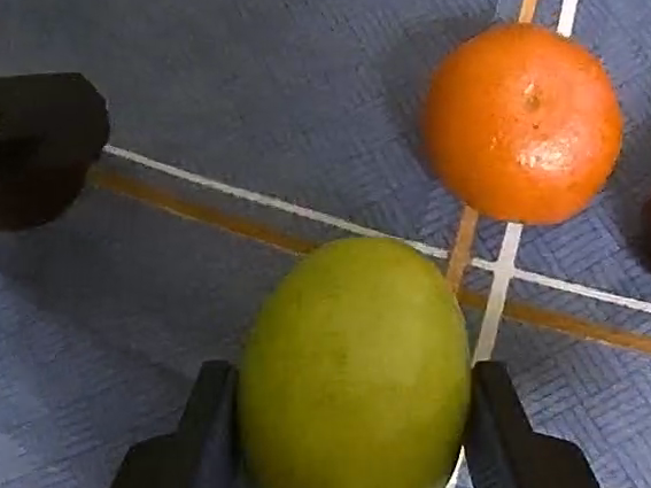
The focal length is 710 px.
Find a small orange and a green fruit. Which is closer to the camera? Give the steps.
Small orange: at (524, 123), depth ≈ 12.0 cm
Green fruit: at (351, 403), depth ≈ 9.8 cm
Comparison: 9.8 < 12.0
Closer: green fruit
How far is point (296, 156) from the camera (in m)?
0.156
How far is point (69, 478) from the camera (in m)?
0.140
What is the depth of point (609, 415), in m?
0.124
